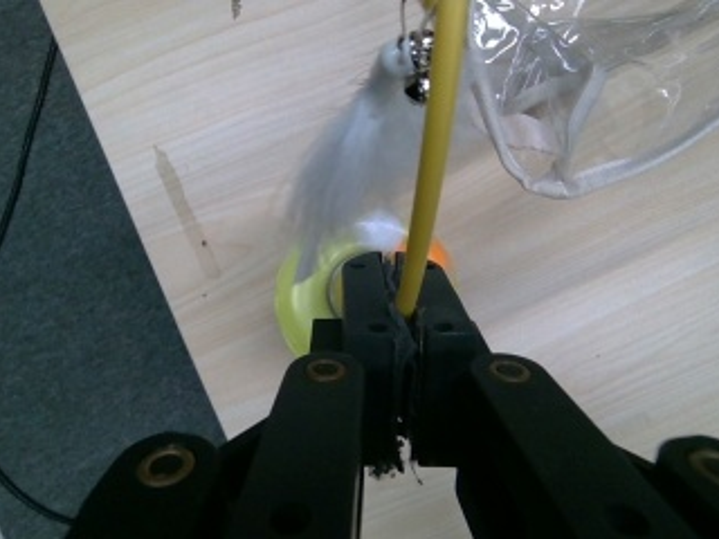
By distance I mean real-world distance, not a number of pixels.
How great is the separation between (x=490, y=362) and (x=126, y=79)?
0.308m

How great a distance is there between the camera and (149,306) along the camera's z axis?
907 mm

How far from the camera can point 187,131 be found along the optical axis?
0.987ft

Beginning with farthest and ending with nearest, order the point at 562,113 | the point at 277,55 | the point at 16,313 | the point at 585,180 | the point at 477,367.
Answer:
the point at 16,313 → the point at 277,55 → the point at 562,113 → the point at 585,180 → the point at 477,367

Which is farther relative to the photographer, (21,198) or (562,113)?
(21,198)

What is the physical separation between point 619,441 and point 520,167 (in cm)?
20.8

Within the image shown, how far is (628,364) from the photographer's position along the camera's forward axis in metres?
0.314

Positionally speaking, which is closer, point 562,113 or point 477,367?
point 477,367

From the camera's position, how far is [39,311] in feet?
2.926

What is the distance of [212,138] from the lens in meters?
0.302

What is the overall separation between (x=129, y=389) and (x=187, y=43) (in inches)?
30.40

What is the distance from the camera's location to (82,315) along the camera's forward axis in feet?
2.944

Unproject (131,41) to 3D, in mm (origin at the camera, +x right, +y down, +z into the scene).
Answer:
(-143, -143, 300)

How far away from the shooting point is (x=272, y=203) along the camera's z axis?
30.3 centimetres

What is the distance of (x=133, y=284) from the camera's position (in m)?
0.906

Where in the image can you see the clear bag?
[645,90]

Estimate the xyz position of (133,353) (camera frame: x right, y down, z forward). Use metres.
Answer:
(-0.425, 0.158, 0.902)

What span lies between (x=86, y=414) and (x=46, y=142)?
0.519 m
